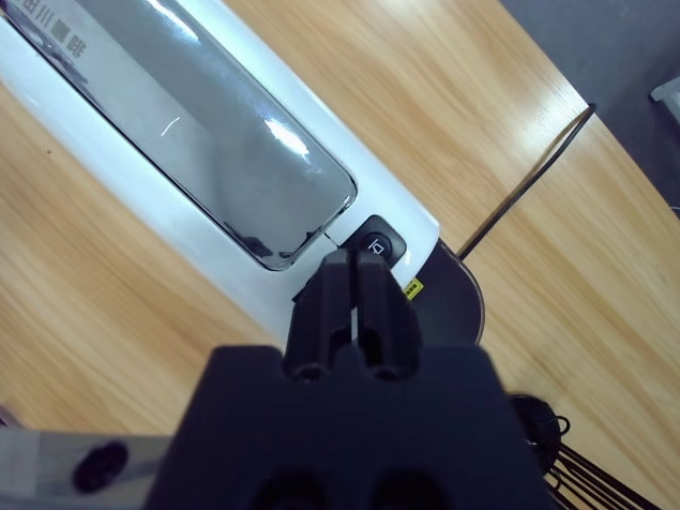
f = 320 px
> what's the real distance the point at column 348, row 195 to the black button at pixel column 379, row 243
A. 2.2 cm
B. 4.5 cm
A
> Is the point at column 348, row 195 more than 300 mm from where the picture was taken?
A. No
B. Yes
A
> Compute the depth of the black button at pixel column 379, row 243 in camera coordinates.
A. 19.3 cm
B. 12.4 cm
B
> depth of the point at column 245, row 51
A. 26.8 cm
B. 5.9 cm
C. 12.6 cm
C
